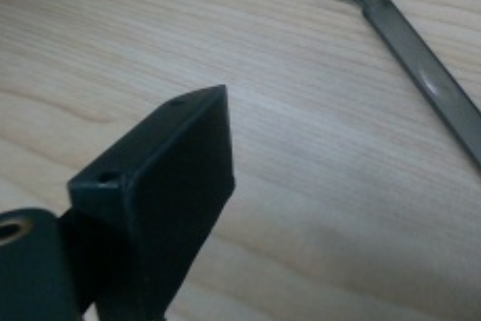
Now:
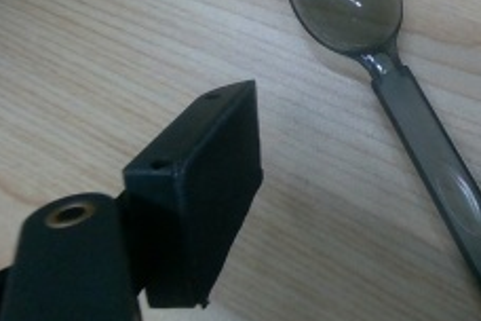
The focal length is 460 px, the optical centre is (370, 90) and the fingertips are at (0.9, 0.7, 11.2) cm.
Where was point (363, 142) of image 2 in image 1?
[360, 57]
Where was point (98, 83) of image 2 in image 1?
[142, 34]
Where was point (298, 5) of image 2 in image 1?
out of view
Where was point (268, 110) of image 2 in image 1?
[283, 43]
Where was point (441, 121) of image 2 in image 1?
[422, 38]
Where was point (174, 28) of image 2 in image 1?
out of view
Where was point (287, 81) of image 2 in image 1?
[296, 21]
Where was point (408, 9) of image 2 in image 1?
out of view
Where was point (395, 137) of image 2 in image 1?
[386, 51]
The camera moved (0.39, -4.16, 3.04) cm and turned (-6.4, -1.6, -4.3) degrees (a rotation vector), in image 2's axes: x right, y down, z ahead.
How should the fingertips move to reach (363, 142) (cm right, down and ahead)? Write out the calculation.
In image 1: (360, 57)
Lens distortion: small
Without the rotation = (360, 57) rotated by (6.4, 1.6, 4.3) degrees = (377, 5)
Disparity in y = 5 − 142 = -137 px
Pixels from centre = 5 − 90 = -85 px
Depth = (focal length × move down − pixels from centre × move ahead) / disparity = (460 × (-4.16) − (-85) × 3.04) / (-137) = (-1913.6 − (-258.4)) / (-137) = -1655.2 / (-137) = 12.1 cm
Right of the camera = (x − centre x) × depth / focal length = (363 − 370) × 12.1 / 460 = -0.2 cm
Down from the camera = (y − centre y) × depth / focal length = (142 − 90) × 12.1 / 460 = 1.4 cm
From the fingertips = (right, down, depth) − fingertips = (-0.2, 1.4, 12.1) − (0.9, 0.7, 11.2) = (-1.1, 0.7, 0.9) cm
Would the fingertips close on that exact spot? maybe
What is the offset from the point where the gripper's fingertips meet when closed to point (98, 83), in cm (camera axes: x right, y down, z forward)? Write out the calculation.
In image 1: (142, 34)
Lens distortion: small
Without the rotation = (142, 34) rotated by (6.4, 1.6, 4.3) degrees = (160, -35)
Disparity in y = -35 − 83 = -118 px
Pixels from centre = -35 − 90 = -125 px
Depth = (focal length × move down − pixels from centre × move ahead) / disparity = (460 × (-4.16) − (-125) × 3.04) / (-118) = (-1913.6 − (-380)) / (-118) = -1533.6 / (-118) = 13.0 cm
Right of the camera = (x − centre x) × depth / focal length = (98 − 370) × 13.0 / 460 = -7.7 cm
Down from the camera = (y − centre y) × depth / focal length = (83 − 90) × 13.0 / 460 = -0.2 cm
From the fingertips = (right, down, depth) − fingertips = (-7.7, -0.2, 13.0) − (0.9, 0.7, 11.2) = (-8.6, -0.9, 1.8) cm
Would the fingertips close on that exact spot? no
